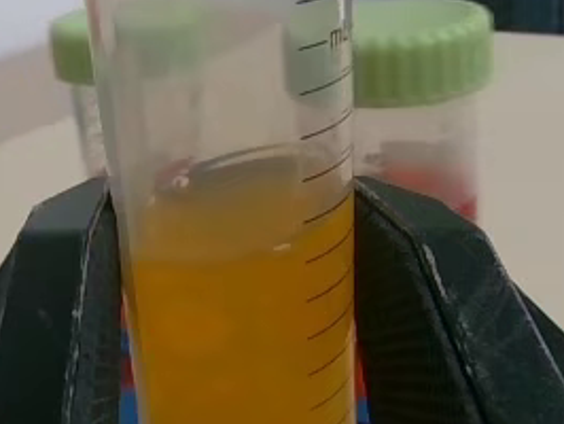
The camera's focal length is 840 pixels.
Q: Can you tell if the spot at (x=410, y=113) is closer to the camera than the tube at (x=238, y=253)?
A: nope
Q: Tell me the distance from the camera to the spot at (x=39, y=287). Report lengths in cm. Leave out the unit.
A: 7.2
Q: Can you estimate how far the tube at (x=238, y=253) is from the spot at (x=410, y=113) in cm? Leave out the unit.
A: 7.2
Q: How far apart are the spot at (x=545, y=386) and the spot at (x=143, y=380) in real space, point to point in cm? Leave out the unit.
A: 4.7
